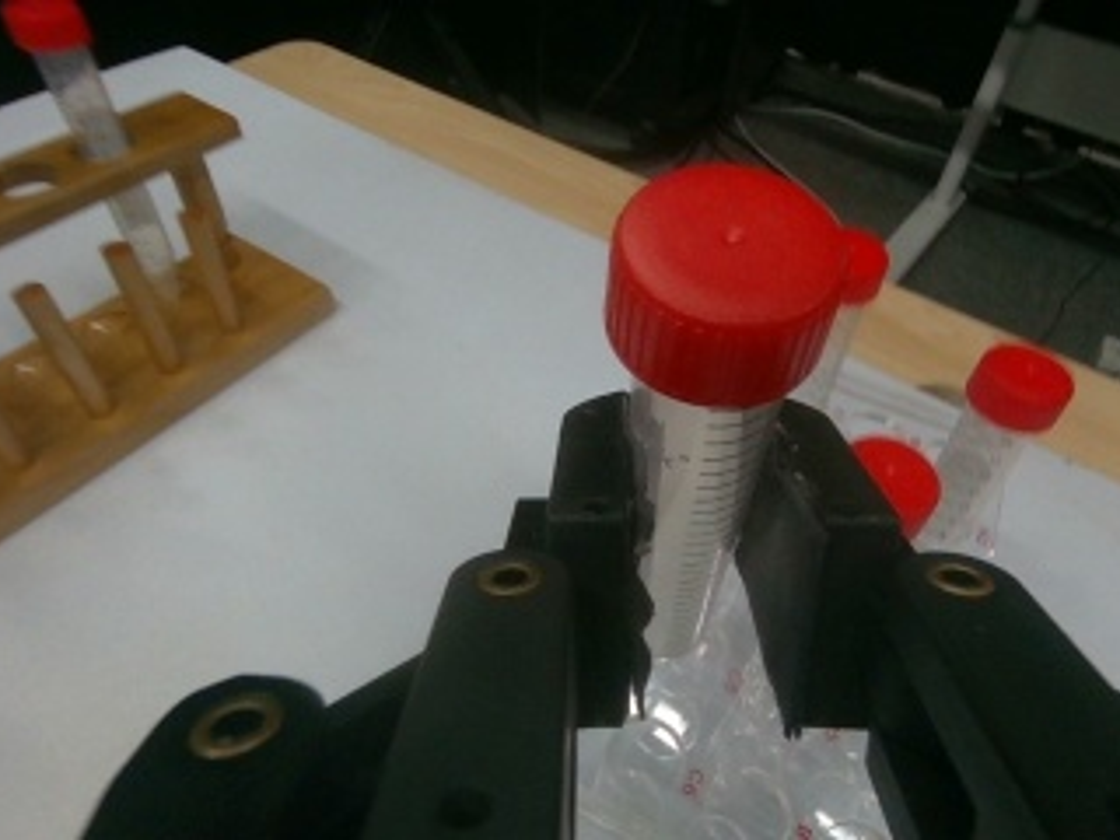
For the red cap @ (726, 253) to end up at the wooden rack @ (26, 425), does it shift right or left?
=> left
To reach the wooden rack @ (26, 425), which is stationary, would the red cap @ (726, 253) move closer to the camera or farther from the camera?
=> farther
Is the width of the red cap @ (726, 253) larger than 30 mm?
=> no
